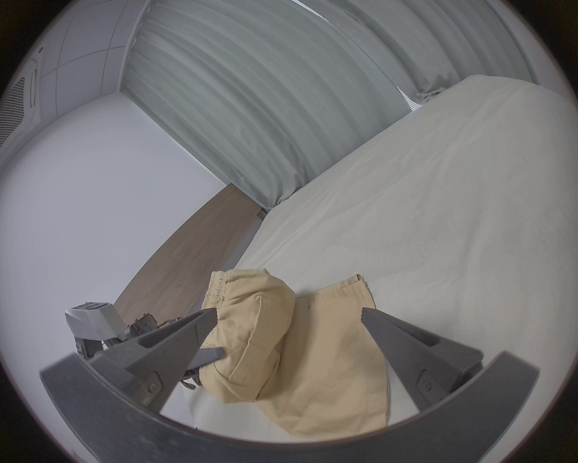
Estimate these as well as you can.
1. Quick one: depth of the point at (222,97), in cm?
90.6 centimeters
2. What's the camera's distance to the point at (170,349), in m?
0.045 meters
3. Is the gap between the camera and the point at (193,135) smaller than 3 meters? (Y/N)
Y
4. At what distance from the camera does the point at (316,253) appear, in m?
0.455 meters
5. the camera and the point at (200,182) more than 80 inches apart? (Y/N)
N
